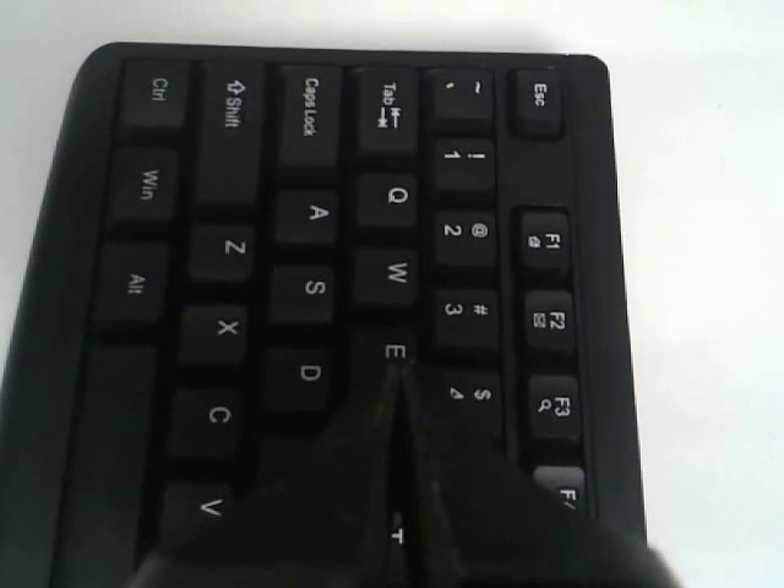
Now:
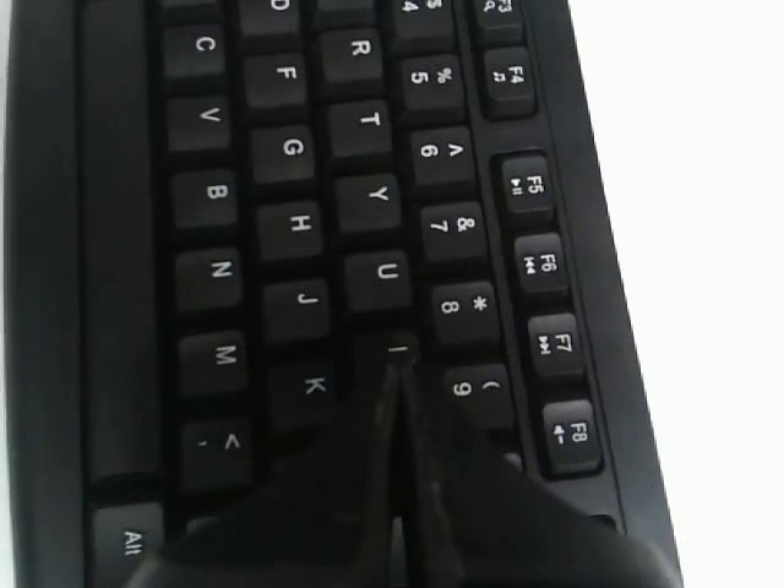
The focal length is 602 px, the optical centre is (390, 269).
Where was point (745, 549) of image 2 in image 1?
out of view
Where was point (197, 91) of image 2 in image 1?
[202, 472]
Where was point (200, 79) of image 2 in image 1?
[207, 458]
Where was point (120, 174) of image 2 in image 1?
[99, 570]
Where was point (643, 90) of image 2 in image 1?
[708, 485]
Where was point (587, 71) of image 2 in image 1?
[646, 454]
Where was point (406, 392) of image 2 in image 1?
on the gripper
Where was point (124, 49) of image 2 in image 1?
[129, 409]
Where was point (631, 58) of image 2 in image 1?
[697, 443]
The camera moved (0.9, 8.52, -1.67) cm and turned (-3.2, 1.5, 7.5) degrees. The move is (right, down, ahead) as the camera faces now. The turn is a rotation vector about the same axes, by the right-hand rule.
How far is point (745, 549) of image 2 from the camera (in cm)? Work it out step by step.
Match in image 1: out of view, so can't triangulate
Depth ≈ 15.0 cm
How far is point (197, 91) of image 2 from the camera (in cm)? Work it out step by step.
Match in image 1: (202, 472)
Lens distortion: small
Without the rotation = (202, 472) rotated by (3.2, -1.5, -7.5) degrees = (214, 460)
Parallax in y = 460 − 91 = 369 px
Pixels from centre = 460 − 269 = 191 px
Depth = (focal length × move down − pixels from centre × move ahead) ÷ parallax = (602 × 8.52 − 191 × (-1.67)) ÷ 369 = (5129.04 − (-318.97)) ÷ 369 = 5448.01 ÷ 369 = 14.8 cm
